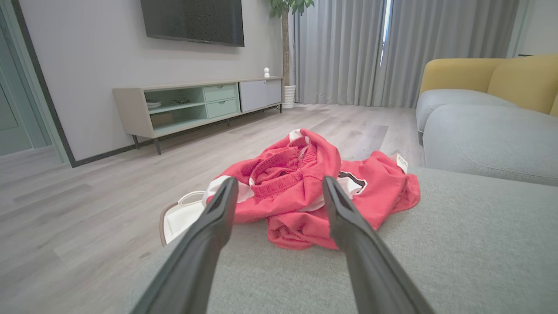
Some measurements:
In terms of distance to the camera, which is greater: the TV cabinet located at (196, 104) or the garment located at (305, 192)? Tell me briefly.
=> The TV cabinet lies farther out.
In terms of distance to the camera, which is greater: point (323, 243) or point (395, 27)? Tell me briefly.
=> Point (395, 27) lies farther out.
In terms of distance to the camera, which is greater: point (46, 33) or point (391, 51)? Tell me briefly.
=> Point (391, 51) lies farther out.
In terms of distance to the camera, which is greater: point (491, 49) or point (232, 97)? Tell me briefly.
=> Point (491, 49) lies farther out.
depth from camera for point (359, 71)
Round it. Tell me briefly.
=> I'd estimate 3.4 m.
